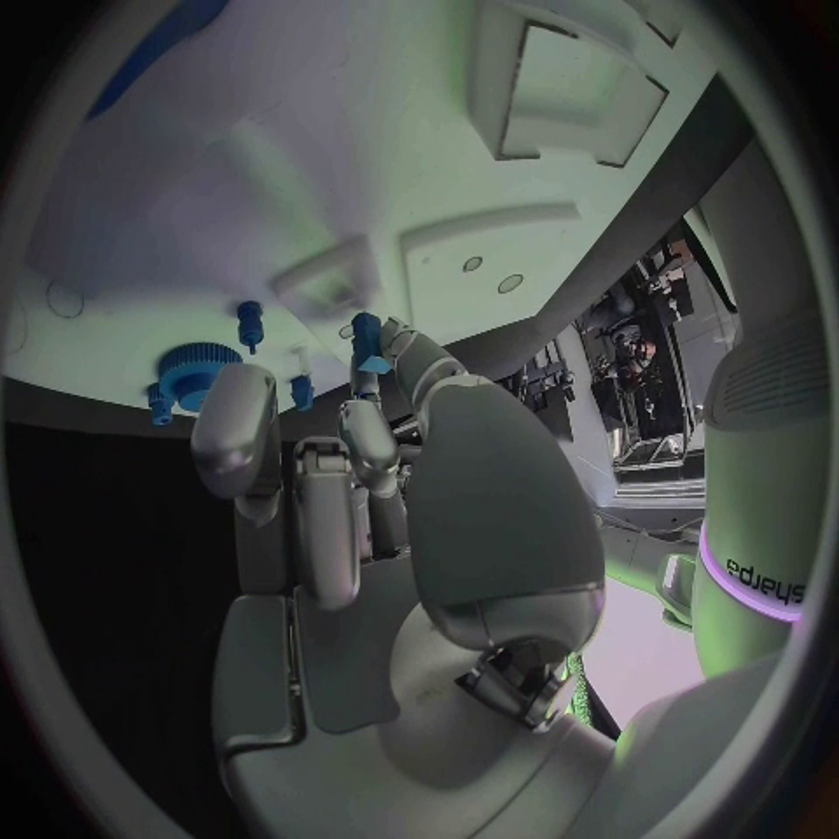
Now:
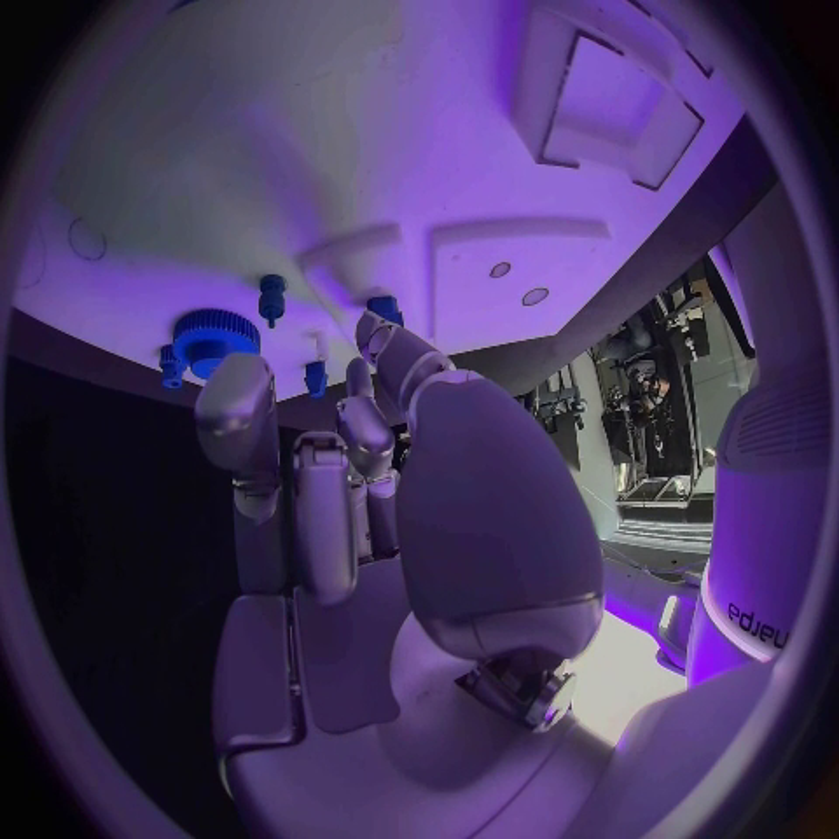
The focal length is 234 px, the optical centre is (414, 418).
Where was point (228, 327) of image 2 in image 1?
[210, 359]
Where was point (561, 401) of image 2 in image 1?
[550, 376]
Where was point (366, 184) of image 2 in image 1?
[331, 202]
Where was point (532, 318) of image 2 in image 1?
[509, 304]
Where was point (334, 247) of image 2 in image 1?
[307, 267]
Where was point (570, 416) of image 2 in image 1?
[559, 390]
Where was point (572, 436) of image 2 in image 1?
[563, 409]
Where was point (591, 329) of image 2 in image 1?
[571, 305]
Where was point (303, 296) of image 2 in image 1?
[280, 317]
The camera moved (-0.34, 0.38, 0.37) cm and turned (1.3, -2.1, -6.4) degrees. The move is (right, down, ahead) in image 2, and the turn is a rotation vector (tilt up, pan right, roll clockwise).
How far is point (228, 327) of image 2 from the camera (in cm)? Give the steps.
Same point in image 1: (210, 359)
Lens distortion: too large to triangulate
Depth by eye: about 10.5 cm
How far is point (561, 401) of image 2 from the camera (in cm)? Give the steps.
Same point in image 1: (550, 376)
Lens distortion: too large to triangulate
Depth by eye: about 134.8 cm
